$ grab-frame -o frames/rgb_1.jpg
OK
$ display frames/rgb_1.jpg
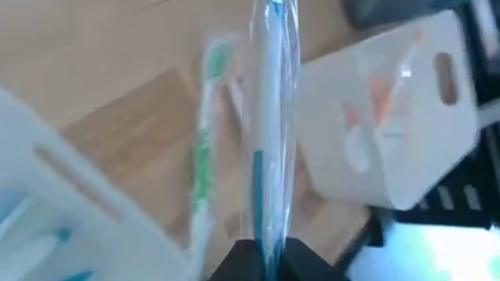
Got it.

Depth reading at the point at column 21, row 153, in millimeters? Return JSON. {"estimate_mm": 241}
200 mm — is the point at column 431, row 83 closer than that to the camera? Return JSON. {"estimate": false}
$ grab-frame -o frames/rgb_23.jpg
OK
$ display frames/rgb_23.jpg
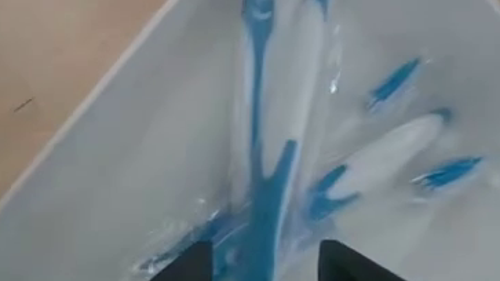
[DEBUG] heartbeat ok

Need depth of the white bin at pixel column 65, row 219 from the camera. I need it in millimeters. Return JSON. {"estimate_mm": 141}
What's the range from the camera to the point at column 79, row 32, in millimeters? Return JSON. {"estimate_mm": 146}
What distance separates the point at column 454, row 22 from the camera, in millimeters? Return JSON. {"estimate_mm": 197}
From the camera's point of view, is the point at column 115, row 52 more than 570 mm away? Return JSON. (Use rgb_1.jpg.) {"estimate": false}
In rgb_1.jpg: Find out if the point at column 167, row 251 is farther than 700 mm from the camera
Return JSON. {"estimate": false}
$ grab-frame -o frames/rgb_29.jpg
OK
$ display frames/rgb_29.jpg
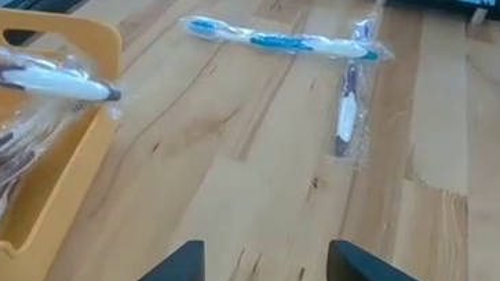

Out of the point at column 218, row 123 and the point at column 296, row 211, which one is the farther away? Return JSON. {"estimate": "point at column 218, row 123"}
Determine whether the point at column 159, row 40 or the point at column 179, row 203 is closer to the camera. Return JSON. {"estimate": "point at column 179, row 203"}
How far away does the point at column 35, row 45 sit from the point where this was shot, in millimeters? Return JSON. {"estimate_mm": 301}
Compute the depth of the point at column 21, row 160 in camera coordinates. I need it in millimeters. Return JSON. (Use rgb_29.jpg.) {"estimate_mm": 265}
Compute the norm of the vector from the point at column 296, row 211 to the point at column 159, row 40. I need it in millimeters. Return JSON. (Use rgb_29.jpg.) {"estimate_mm": 241}
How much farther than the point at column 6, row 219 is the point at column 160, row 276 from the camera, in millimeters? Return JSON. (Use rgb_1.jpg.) {"estimate_mm": 62}
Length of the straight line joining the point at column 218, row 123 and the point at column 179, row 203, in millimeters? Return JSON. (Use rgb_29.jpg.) {"estimate_mm": 87}
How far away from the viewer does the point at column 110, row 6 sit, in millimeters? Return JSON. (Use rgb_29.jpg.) {"estimate_mm": 488}
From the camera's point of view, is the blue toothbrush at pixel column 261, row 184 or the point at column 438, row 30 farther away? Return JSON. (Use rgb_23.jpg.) {"estimate": "point at column 438, row 30"}
